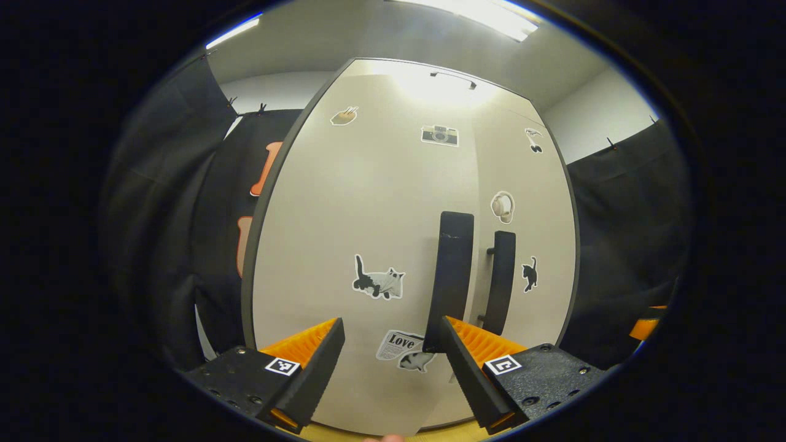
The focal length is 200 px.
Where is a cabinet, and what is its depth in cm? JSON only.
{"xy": [393, 183], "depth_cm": 23.0}
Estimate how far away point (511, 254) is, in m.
0.195
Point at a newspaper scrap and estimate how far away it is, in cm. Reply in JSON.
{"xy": [401, 347], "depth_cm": 18.1}
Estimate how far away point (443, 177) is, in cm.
24.1
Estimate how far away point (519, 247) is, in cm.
23.2
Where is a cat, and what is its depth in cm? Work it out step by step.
Position in the image: (377, 284)
Edges: (356, 273), (403, 291)
Size in the image = √((403 − 356)² + (291 − 273)²) = 50 px
Actual size ≈ 5.4 cm
Depth = focal length × actual size / size in the image = 200 × 5.4 / 50 = 21.6 cm
